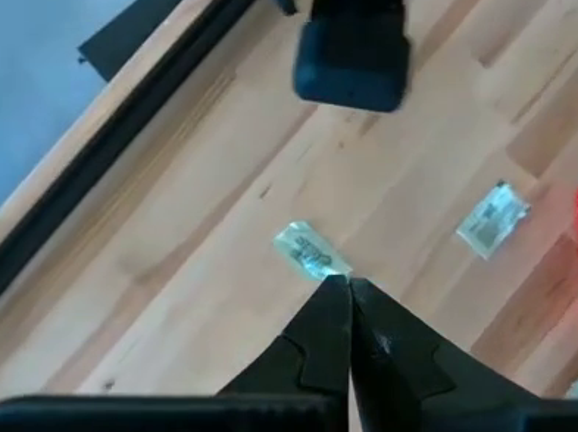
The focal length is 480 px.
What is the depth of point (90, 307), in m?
0.379
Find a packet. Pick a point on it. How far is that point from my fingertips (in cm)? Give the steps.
Where the fingertips would meet: at (353, 303), depth ≈ 11.0 cm
Packet: at (309, 250), depth ≈ 38.8 cm
Ahead = object depth − fingertip depth = 38.8 − 11.0 = 27.8 cm
Right of the fingertips ≈ -1.0 cm
Down from the fingertips ≈ 0.5 cm
Total distance = √(ahead² + right² + down²) = √(27.8² + (-1.0)² + 0.5²) = 27.8 cm
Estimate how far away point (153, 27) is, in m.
0.719
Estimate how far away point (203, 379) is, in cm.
38.2
